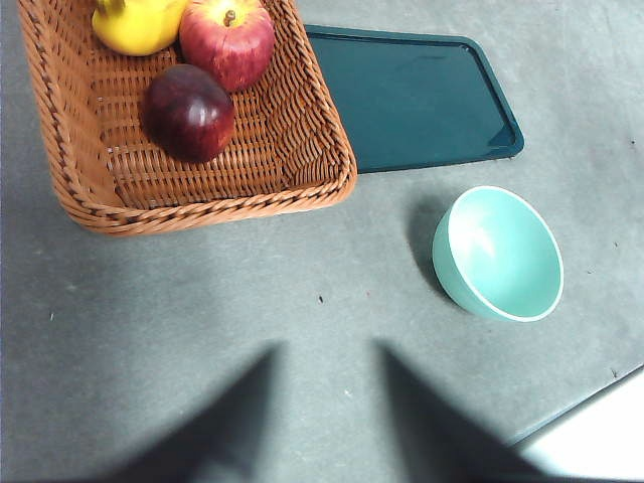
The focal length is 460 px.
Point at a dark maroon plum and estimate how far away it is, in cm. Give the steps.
Pixel: (188, 112)
Opposite edges: (161, 147), (215, 80)
Size in pixels = √((215 − 161)² + (147 − 80)²) = 86 px
Actual size ≈ 5.9 cm
Depth = focal length × actual size / size in pixels = 460 × 5.9 / 86 = 31.6 cm
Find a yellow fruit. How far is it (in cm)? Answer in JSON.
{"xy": [136, 24], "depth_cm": 30.3}
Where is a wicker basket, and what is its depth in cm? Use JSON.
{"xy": [303, 192], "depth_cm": 31.3}
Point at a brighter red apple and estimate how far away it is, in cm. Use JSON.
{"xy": [228, 41], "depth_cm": 32.3}
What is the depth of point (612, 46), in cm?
72.6
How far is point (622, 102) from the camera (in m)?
0.67
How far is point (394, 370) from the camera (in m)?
0.10
